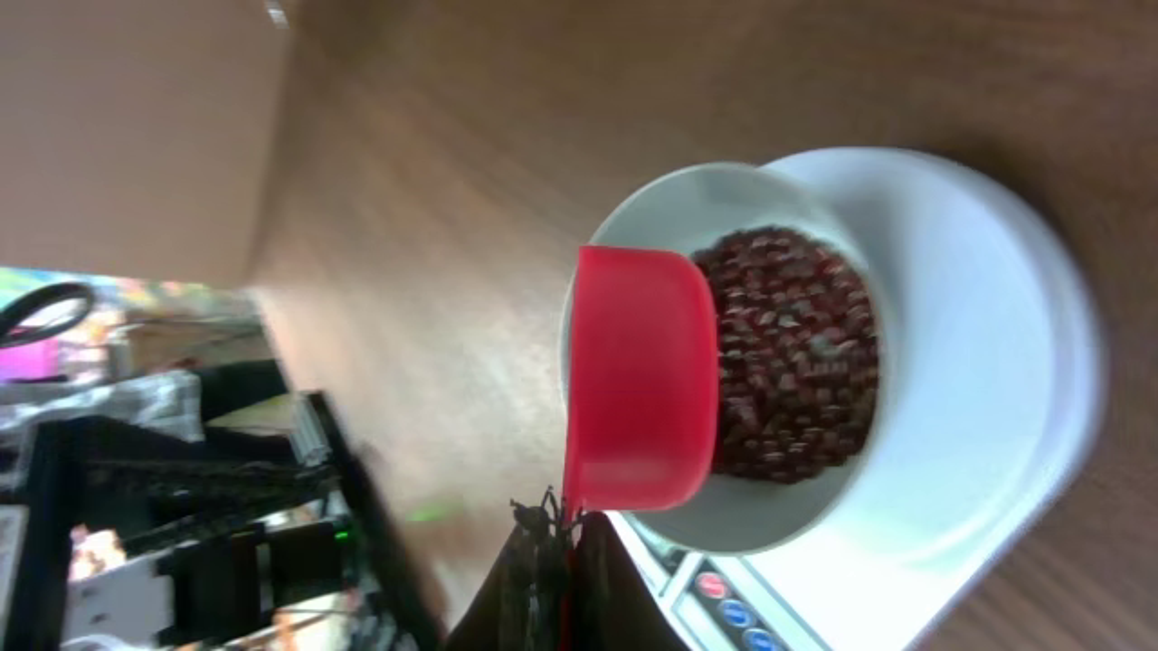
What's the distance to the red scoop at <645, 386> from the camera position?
Approximately 4.3 inches.
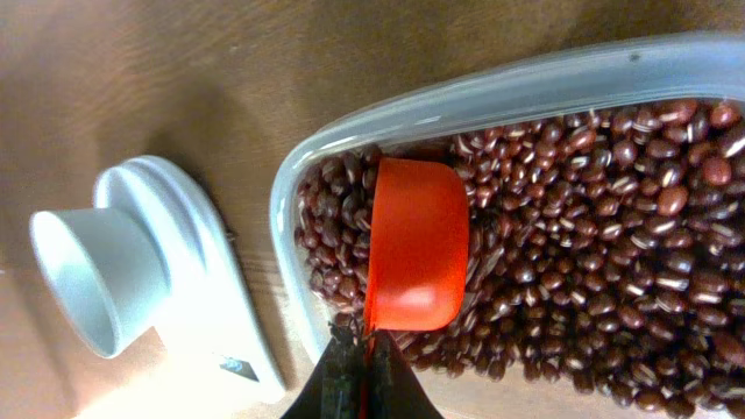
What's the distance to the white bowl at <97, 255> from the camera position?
Approximately 9.7 inches.
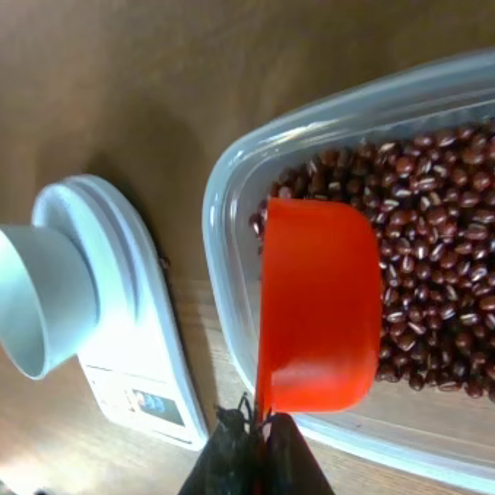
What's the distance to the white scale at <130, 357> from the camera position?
Approximately 14.7 inches.
